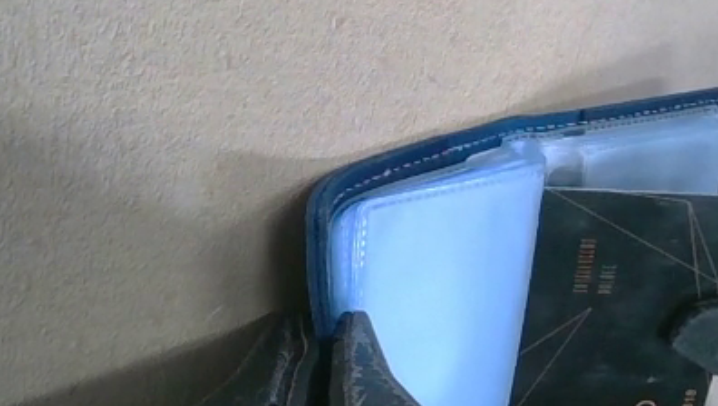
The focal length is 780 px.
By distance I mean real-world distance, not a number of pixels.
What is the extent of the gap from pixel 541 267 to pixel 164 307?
0.311 ft

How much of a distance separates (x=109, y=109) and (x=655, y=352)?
14.9 centimetres

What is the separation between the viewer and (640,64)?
224mm

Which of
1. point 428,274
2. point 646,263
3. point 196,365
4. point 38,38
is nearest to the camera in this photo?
point 38,38

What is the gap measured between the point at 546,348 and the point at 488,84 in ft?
0.224

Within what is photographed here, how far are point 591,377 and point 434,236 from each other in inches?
2.74

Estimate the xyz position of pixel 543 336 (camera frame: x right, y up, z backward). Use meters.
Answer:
(0.046, -0.033, -0.193)

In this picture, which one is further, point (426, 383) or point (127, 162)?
point (426, 383)

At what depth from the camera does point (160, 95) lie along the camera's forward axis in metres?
0.119

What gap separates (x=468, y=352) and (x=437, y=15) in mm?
76

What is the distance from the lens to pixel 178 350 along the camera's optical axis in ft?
0.443

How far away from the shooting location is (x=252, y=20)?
0.127 m

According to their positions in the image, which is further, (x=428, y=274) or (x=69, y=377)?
(x=428, y=274)

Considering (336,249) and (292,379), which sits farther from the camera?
(336,249)

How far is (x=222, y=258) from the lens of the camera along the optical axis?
0.136 meters

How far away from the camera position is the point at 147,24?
11.4cm

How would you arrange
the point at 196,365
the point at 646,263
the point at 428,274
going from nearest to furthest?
the point at 196,365 → the point at 428,274 → the point at 646,263

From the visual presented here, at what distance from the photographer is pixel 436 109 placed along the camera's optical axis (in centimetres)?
16.6

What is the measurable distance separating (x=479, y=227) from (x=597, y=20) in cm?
7.1

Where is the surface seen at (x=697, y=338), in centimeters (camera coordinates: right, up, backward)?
(8.3, -3.3, -19.0)

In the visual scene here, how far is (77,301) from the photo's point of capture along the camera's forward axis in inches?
4.68

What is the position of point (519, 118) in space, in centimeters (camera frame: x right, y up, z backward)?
(3.8, 2.0, -18.4)

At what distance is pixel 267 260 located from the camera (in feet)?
0.471
